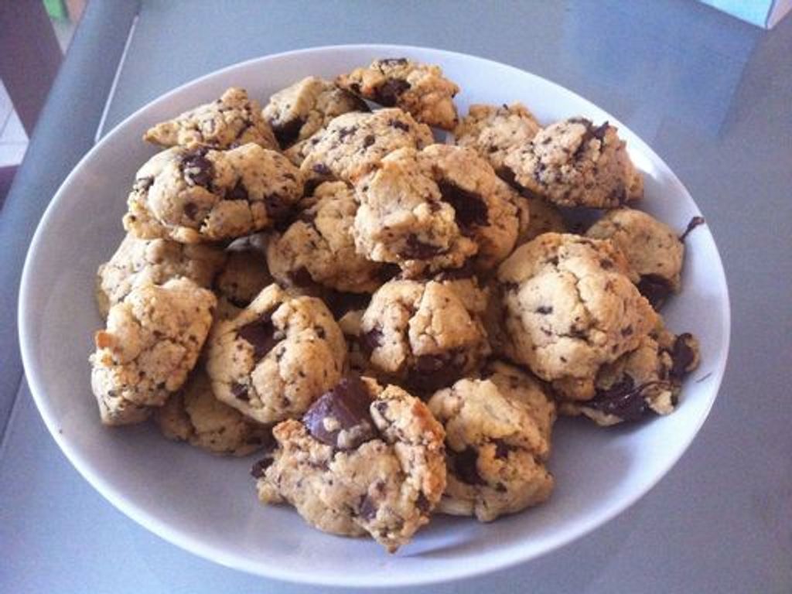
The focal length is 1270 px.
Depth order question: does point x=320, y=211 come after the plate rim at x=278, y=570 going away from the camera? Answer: Yep.
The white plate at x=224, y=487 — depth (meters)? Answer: 0.475 m.
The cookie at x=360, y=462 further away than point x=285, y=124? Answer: Nope.
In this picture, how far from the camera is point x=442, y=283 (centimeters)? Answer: 47.6 cm.
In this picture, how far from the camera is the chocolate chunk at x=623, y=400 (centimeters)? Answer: 47.4 cm.
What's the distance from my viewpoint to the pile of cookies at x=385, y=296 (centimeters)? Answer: 47.8 cm.
